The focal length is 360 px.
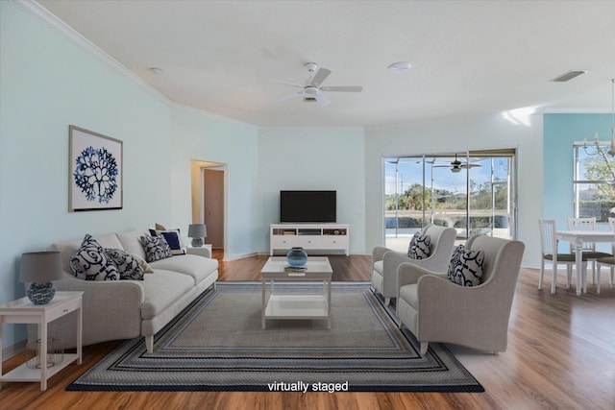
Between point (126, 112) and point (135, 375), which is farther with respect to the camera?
point (126, 112)

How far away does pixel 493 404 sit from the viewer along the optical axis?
2.17 m

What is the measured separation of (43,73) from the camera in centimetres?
311

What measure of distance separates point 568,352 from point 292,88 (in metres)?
4.31

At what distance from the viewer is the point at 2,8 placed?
8.76ft

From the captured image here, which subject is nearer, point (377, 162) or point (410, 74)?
point (410, 74)

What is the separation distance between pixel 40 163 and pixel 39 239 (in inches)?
25.3

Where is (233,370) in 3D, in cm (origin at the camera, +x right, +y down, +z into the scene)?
(-52, 117, 257)

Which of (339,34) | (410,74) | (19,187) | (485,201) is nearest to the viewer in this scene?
(19,187)

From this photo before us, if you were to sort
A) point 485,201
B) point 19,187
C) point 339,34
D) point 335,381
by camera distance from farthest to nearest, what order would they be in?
point 485,201, point 339,34, point 19,187, point 335,381

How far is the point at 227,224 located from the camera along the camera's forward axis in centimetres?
735

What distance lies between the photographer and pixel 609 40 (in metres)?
3.60

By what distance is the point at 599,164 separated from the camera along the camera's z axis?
6.41 metres

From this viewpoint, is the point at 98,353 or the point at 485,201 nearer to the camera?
the point at 98,353

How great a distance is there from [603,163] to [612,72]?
2496mm

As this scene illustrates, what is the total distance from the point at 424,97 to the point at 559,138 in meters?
2.87

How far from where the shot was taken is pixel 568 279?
5.08 meters

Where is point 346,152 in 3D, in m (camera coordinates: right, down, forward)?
(0.85, -1.15, 7.94)

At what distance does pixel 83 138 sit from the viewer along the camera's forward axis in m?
3.67

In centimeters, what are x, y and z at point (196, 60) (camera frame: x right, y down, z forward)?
(-125, -163, 411)

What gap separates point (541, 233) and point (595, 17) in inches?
115

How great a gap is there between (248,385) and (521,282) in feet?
15.4

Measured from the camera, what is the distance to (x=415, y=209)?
782 cm
